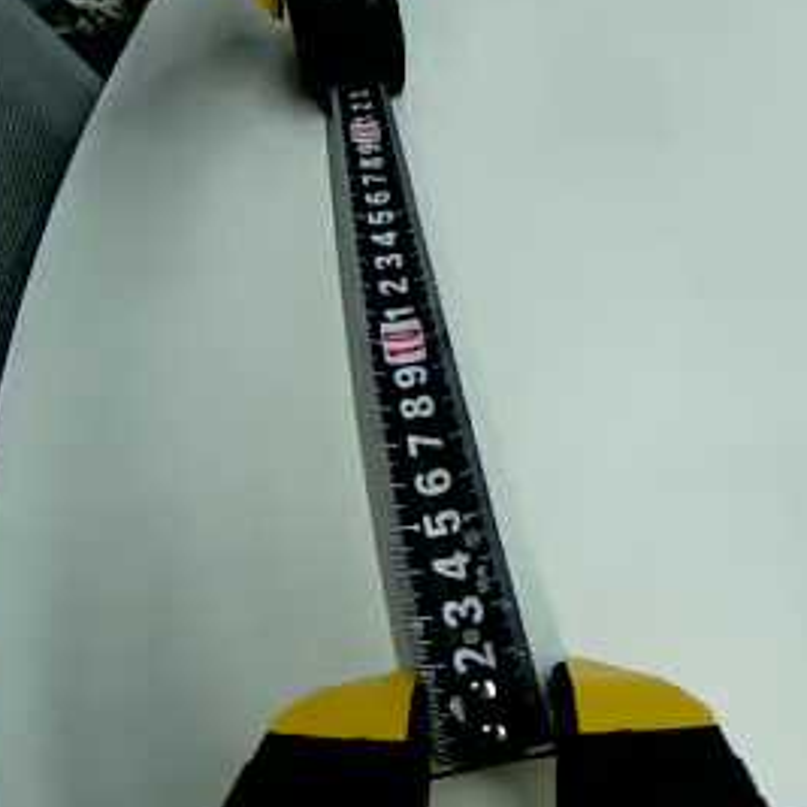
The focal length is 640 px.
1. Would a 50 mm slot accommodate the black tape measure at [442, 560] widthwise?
Yes
